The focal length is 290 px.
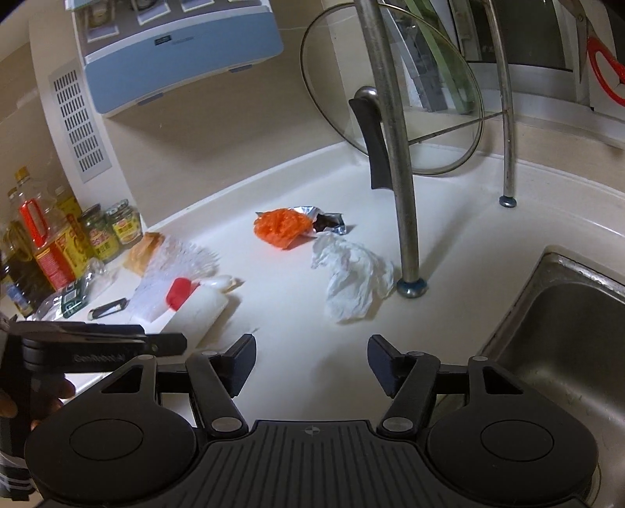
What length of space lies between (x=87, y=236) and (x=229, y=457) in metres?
0.669

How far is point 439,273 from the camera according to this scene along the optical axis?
0.275 metres

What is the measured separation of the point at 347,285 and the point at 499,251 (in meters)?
0.187

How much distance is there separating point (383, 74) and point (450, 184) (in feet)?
1.105

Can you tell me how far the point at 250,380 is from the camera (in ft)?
0.736

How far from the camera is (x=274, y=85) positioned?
0.459m

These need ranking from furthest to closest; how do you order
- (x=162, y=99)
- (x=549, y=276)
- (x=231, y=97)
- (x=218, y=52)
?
(x=231, y=97), (x=162, y=99), (x=218, y=52), (x=549, y=276)

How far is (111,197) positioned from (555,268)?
83.4cm

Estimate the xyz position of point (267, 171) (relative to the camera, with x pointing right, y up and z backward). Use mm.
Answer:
(-83, 188, -524)

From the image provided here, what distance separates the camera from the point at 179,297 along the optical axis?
1.021 feet

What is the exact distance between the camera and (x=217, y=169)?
0.472 m

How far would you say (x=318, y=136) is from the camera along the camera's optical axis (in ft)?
1.825

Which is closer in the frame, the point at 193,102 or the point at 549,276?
the point at 549,276

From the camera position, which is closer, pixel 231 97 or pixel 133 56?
pixel 133 56

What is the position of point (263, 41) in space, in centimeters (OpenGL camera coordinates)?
(-7.5, 36.1, -35.0)

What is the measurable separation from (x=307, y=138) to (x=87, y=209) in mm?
538

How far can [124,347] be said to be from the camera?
0.162m

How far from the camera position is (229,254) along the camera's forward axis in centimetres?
41.1

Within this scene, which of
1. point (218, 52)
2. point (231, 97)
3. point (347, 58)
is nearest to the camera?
point (218, 52)

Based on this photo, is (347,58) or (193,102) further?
(347,58)

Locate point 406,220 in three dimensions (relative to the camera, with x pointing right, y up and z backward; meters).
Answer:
(0.076, 0.040, -0.219)

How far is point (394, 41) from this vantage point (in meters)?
0.391

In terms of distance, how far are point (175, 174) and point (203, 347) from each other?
315 millimetres
